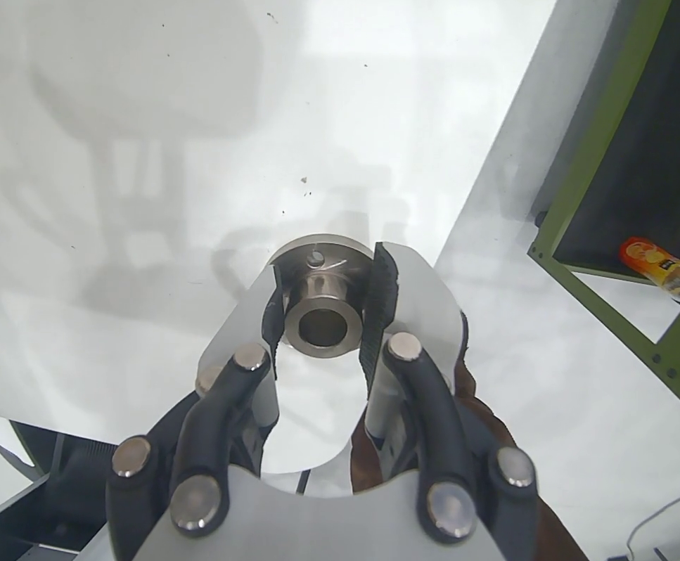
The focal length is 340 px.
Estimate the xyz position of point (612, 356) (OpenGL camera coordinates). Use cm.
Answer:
(80.1, -22.7, -97.6)

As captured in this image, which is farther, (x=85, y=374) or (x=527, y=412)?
(x=527, y=412)

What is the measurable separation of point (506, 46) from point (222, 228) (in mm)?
112

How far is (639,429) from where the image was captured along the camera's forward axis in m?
1.146

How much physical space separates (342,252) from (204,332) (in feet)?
0.255

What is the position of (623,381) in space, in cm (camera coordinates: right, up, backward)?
(88.5, -31.7, -102.8)

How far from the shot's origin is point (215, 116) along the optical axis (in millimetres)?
107

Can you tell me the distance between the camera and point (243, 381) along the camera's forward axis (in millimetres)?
82

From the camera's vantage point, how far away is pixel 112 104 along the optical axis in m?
0.105

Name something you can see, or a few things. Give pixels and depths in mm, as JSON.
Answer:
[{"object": "small metal flanged bushing", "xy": [320, 332], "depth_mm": 125}, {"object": "orange can", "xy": [659, 261], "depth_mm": 609}, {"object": "green metal rack", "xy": [603, 146], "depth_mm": 539}]

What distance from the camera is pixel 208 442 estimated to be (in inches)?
2.64

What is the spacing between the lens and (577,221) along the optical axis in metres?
0.623

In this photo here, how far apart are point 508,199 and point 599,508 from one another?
1554 millimetres

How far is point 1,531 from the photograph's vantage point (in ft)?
1.748

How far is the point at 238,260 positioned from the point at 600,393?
131.4 centimetres

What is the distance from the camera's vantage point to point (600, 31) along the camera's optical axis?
22.57 inches

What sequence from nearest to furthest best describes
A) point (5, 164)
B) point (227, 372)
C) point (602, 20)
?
point (227, 372) → point (5, 164) → point (602, 20)

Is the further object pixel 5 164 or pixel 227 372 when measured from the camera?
pixel 5 164
